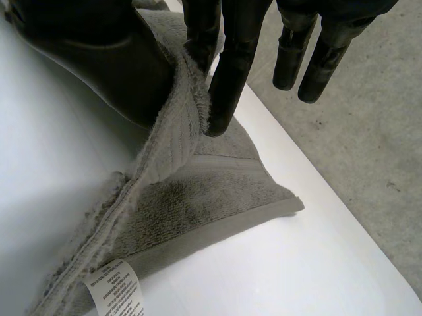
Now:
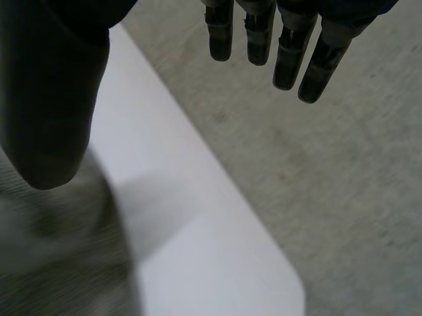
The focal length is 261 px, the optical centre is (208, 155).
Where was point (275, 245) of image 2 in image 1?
[385, 255]
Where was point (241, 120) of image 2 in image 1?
[341, 126]
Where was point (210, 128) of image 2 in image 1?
[306, 136]
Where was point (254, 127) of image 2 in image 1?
[356, 133]
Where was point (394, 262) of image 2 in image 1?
out of view
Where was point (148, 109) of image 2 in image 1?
[254, 121]
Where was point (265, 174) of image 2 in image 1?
[370, 180]
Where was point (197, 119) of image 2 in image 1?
[292, 128]
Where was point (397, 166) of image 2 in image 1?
out of view
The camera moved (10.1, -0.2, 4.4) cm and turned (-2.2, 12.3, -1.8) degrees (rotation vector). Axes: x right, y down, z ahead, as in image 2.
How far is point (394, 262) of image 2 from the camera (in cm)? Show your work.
In image 1: out of view, so can't triangulate
Depth ≈ 53.6 cm
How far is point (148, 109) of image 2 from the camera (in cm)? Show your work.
In image 1: (254, 121)
Lens distortion: small
With the camera's turn undone = (254, 121) rotated by (2.2, -12.3, 1.8) degrees = (199, 112)
Shift in x = 199 − 148 = 51 px
Pixels from centre = 199 − 208 = -9 px
Depth = (focal length × move right − pixels from centre × move ahead) ÷ shift = (261 × 10.1 − (-9) × 4.4) ÷ 51 = (2636.1 − (-39.6)) ÷ 51 = 2675.7 ÷ 51 = 52.5 cm
